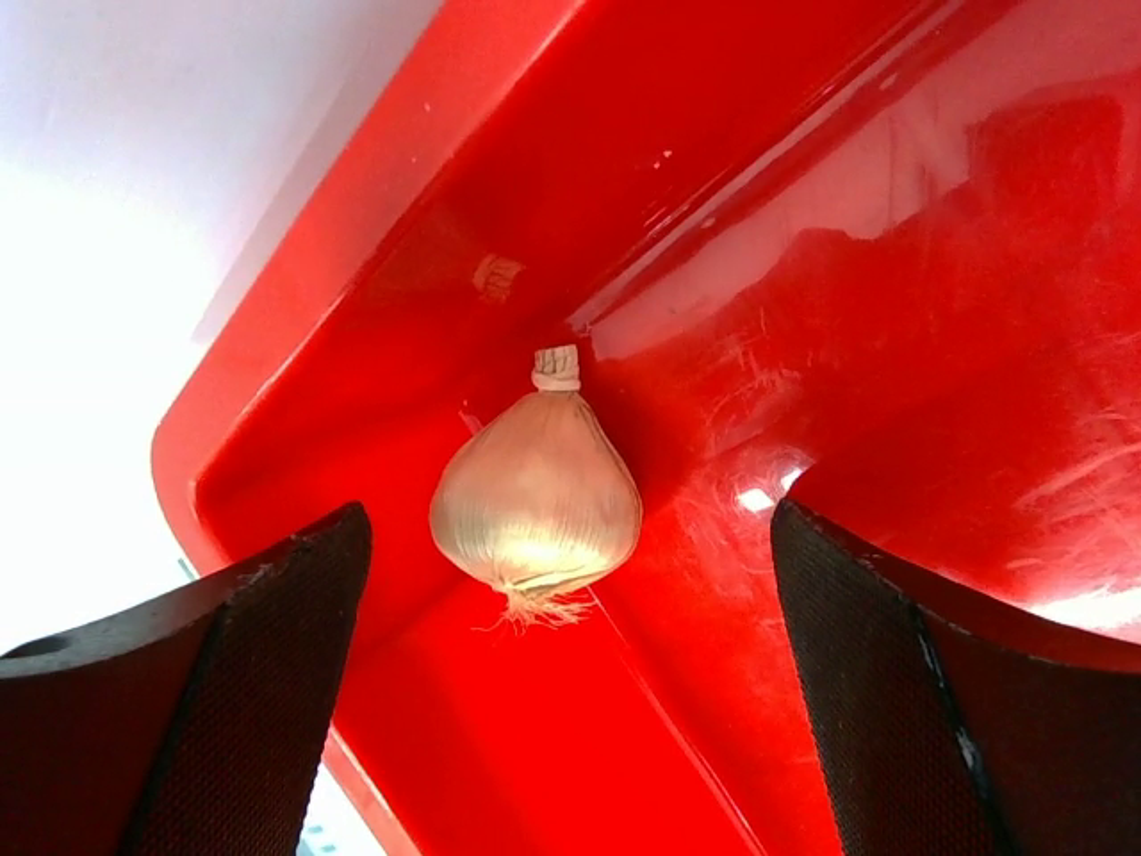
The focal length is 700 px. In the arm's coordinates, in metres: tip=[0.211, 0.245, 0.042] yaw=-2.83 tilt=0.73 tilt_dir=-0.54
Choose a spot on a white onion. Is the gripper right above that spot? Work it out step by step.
White onion: at (535, 505)
Where the gripper would land: (565, 502)
Error right in the image ≈ 0.002 m
Error up in the image ≈ 0.007 m
Image right, in the arm's axes = (cos(yaw), sin(yaw)) = (cos(-2.83), sin(-2.83)) = (-0.952, -0.307)
Image up, in the arm's axes = (-sin(yaw), cos(yaw)) = (0.307, -0.952)
Move = error right × image right + error up × image up = 0.002 × (-0.952, -0.307) + 0.007 × (0.307, -0.952) = (0.000, -0.007) m
Goal = tip + move = (0.211, 0.245) + (0.000, -0.007) = (0.211, 0.238) m
Distance to move = √(0.000² + (-0.007)²) = 0.007 m
Lined up (within 0.02 m)? 0.007 < 0.02, so yes
